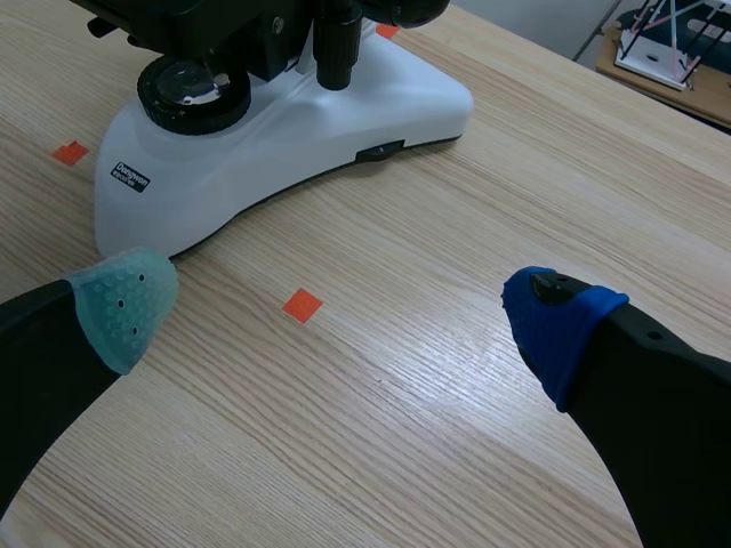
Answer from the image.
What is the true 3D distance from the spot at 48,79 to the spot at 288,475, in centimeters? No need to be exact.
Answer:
approx. 37 centimeters
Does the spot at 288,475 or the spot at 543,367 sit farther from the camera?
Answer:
the spot at 288,475
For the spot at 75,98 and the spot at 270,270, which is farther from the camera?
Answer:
the spot at 75,98
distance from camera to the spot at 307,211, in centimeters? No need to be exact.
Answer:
approx. 34 centimeters
